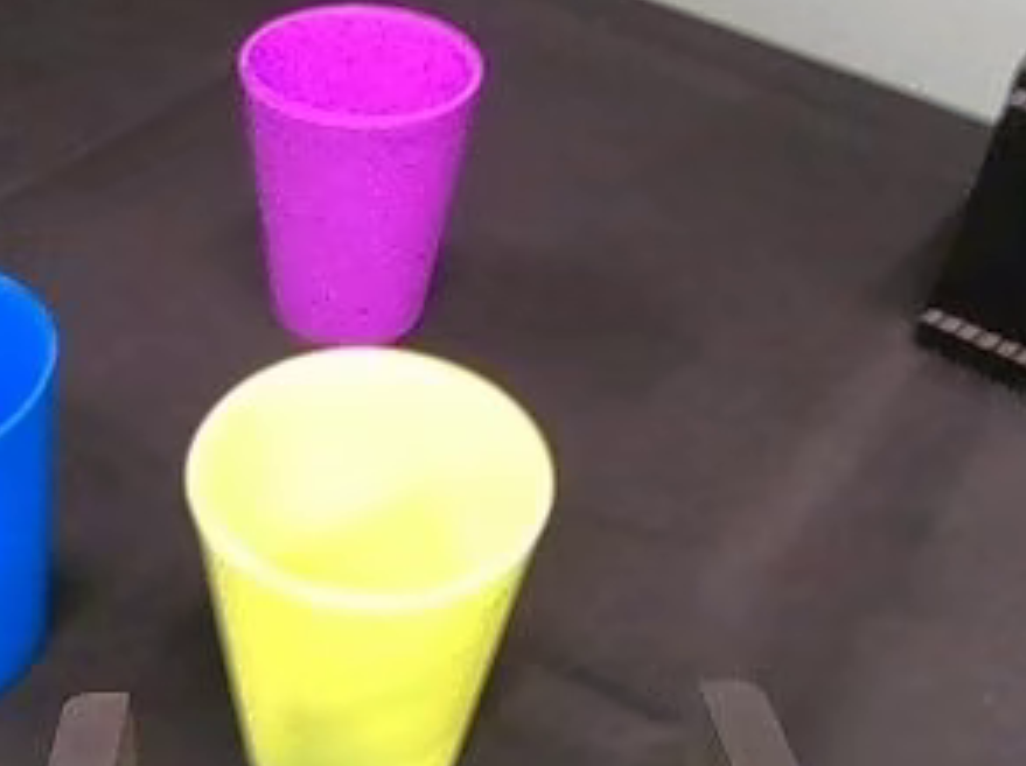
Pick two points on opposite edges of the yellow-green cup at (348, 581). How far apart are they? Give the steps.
Physical span: about 5.6 cm
Endpoints: (198, 525), (500, 638)
Apparent span = sqrt((500 - 198)^2 + (638 - 525)^2) = 322 px
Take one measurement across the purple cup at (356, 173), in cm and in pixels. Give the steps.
Physical span: about 5.3 cm
Endpoints: (257, 173), (456, 173)
Apparent span = 456 - 257 = 199 px
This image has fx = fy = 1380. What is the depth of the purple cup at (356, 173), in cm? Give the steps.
Depth = focal length * physical span / apparent span = 1380 * 5.3 / 199 = 36.8 cm
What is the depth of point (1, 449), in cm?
25.0
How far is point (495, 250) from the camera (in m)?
0.439
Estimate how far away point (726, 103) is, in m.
0.518
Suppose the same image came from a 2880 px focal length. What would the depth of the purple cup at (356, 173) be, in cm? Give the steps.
Depth = focal length * physical span / apparent span = 2880 * 5.3 / 199 = 76.7 cm
